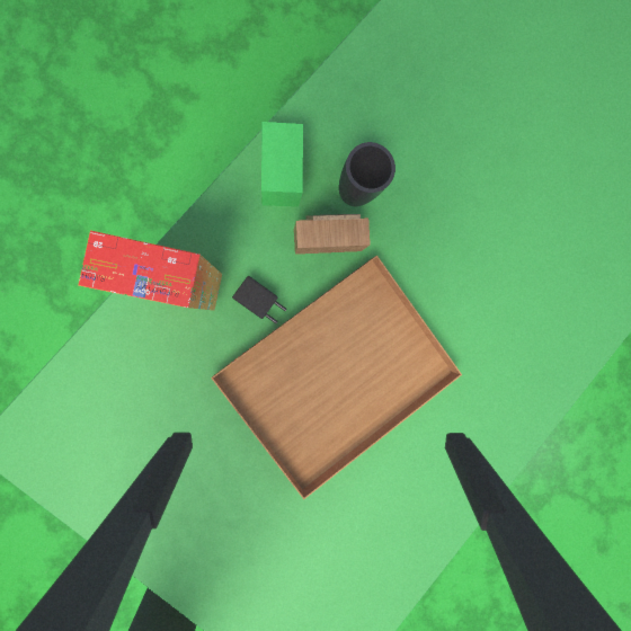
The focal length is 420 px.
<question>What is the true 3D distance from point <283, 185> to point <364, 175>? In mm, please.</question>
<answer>approximately 121 mm</answer>
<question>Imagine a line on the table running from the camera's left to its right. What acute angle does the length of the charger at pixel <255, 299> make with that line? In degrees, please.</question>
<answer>approximately 36 deg</answer>
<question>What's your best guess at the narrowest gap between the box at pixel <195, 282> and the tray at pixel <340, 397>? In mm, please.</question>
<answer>approximately 64 mm</answer>
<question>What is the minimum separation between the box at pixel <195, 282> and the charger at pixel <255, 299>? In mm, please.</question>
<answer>approximately 19 mm</answer>
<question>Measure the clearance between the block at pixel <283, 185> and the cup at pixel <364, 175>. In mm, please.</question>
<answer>approximately 46 mm</answer>
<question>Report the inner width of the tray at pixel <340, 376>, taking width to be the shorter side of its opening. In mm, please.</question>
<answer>approximately 182 mm</answer>
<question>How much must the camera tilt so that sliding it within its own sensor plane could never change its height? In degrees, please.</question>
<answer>approximately 6 deg</answer>
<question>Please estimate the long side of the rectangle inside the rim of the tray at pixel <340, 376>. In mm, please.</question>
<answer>approximately 245 mm</answer>
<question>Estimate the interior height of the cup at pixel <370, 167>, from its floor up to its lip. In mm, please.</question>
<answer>approximately 79 mm</answer>
